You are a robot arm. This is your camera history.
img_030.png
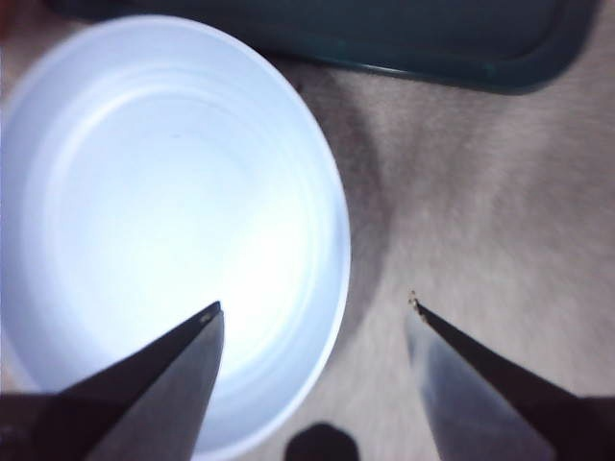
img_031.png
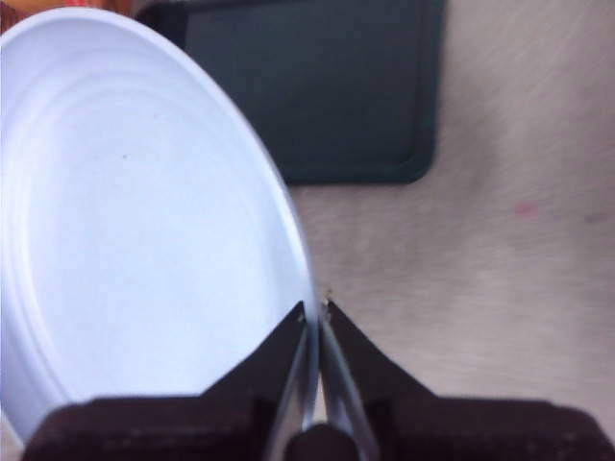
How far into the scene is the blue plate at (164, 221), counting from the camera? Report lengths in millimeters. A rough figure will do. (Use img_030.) Maybe 218mm.
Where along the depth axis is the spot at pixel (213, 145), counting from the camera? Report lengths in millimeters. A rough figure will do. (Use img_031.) About 144mm.
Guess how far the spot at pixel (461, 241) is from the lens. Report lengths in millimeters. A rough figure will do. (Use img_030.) 177mm or so.
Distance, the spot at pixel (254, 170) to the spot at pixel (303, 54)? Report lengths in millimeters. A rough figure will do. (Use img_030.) Around 55mm, point to point.
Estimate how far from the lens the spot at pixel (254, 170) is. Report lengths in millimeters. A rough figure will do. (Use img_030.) Somewhere near 201mm.
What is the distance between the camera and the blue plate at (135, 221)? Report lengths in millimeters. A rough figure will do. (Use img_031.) The depth is 172mm.
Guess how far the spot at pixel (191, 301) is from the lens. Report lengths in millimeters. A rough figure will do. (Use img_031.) Close to 169mm.
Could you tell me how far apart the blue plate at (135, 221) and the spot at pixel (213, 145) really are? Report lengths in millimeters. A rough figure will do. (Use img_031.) Just about 53mm.
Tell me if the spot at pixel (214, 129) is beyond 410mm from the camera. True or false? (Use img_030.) False.
